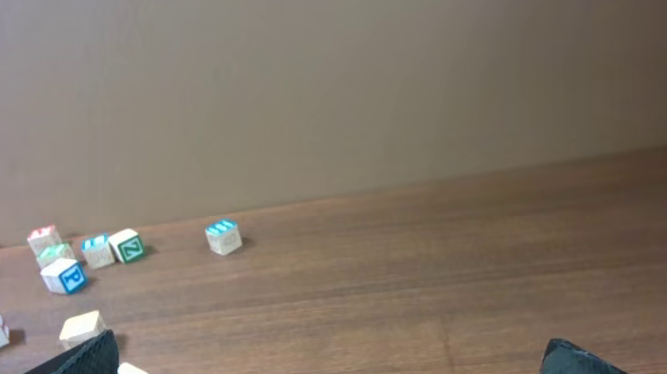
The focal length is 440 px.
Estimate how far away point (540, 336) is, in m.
0.34
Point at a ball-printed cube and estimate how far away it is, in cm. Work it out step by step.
Pixel: (65, 278)
Edges: (56, 261), (72, 293)
Size in pixels = sqrt((72 - 56)^2 + (293 - 261)^2) = 36 px
Real size: about 4.2 cm
Depth = focal length * real size / size in pixels = 440 * 4.2 / 36 = 51.3 cm
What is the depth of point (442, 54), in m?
0.56
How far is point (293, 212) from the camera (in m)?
0.60
